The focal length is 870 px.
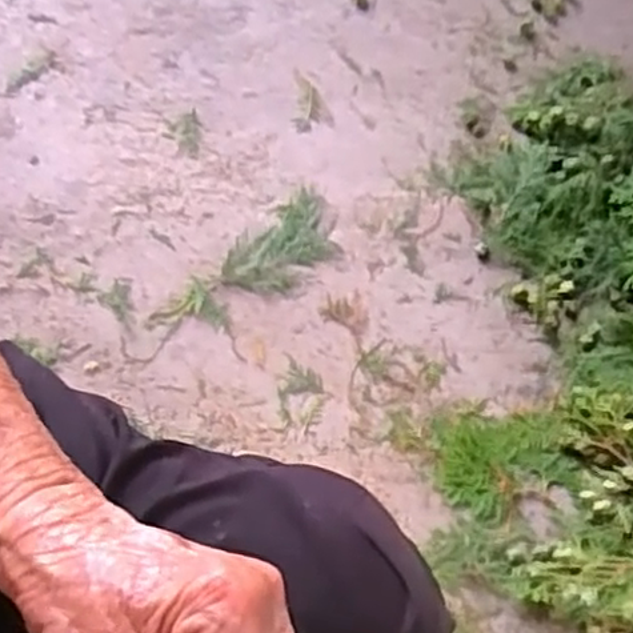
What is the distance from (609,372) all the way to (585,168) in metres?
0.225

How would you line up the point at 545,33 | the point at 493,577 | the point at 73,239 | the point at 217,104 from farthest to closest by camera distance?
the point at 545,33, the point at 217,104, the point at 73,239, the point at 493,577

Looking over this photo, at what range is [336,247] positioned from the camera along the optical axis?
0.927 metres

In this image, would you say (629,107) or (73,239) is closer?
(73,239)

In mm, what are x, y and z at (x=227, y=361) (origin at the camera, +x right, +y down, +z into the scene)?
(-88, 45, 851)

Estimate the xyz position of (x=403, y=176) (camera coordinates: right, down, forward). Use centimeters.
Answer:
(8.8, -14.3, 97.1)

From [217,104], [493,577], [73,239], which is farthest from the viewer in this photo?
[217,104]

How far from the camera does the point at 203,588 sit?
0.233 meters

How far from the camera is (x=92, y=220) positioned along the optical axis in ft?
2.937

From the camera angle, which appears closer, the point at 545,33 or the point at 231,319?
the point at 231,319

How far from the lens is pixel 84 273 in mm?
871

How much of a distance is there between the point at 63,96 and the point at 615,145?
1.890 feet

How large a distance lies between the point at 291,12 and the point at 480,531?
0.617m

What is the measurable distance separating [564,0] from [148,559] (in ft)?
3.301

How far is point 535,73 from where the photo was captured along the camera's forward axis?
1045 mm

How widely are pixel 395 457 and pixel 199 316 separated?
0.237 m

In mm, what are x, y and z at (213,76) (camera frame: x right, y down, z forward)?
(-115, -257, 993)

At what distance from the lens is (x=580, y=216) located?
0.953 metres

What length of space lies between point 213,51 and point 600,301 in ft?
1.619

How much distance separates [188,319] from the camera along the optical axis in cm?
86.8

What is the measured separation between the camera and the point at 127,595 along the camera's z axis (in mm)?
235

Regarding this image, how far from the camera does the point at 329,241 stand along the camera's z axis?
0.928 meters

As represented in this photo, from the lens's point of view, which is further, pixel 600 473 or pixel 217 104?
pixel 217 104
